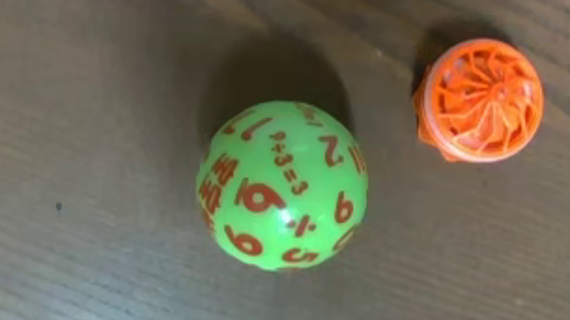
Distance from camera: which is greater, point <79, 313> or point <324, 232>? point <79, 313>
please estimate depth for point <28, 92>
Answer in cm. 26.3
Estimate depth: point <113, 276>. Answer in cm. 26.2
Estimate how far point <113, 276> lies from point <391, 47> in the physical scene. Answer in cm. 16.3
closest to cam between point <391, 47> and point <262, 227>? point <262, 227>
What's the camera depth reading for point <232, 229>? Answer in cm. 21.7
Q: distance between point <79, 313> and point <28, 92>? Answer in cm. 10.0
